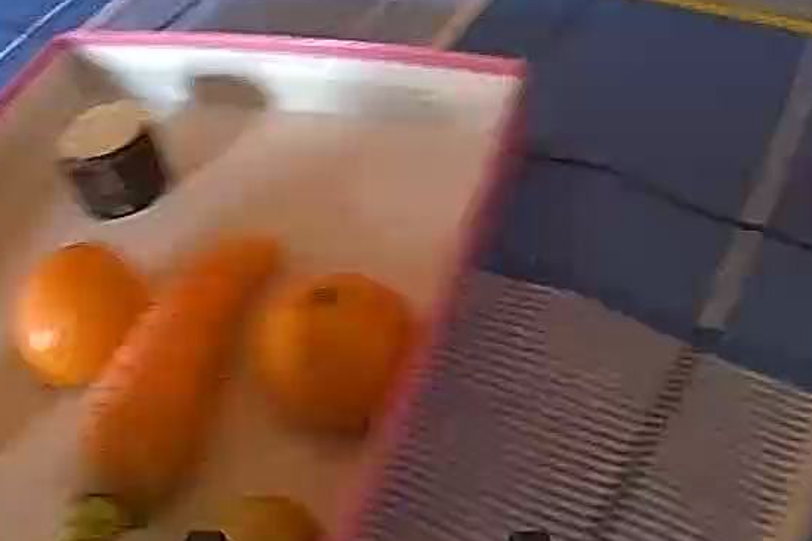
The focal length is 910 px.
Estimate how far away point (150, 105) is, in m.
0.341
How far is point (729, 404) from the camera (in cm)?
22.0
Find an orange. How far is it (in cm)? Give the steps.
Position in the image: (330, 339)
Edge pixels: (292, 421), (360, 273)
Size in the image = sqrt((360 - 292)**2 + (421 - 273)**2) = 163 px
Real size ~ 4.0 cm
Distance = focal length * real size / size in the image = 910 * 4.0 / 163 = 22.3 cm
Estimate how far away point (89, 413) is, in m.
0.217
